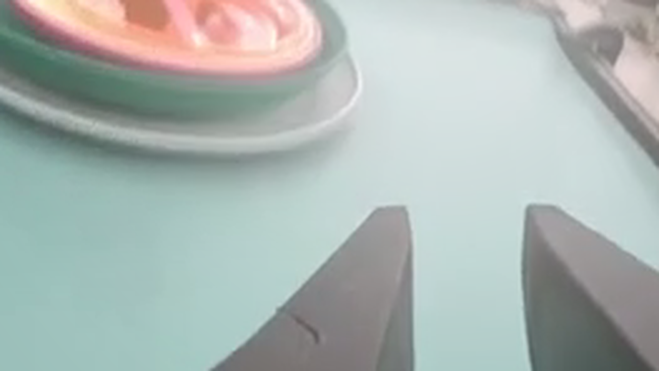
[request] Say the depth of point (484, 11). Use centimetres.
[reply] 79.3
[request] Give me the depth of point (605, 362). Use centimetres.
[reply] 8.0
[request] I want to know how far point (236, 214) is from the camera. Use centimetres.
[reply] 38.8
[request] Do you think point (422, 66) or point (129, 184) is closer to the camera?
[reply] point (129, 184)
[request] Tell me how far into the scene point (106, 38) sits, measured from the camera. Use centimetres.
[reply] 43.2
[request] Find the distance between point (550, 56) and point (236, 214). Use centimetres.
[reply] 43.9
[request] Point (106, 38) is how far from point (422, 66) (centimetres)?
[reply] 26.5
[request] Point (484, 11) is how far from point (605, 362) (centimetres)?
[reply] 74.8
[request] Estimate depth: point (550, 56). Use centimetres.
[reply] 72.8
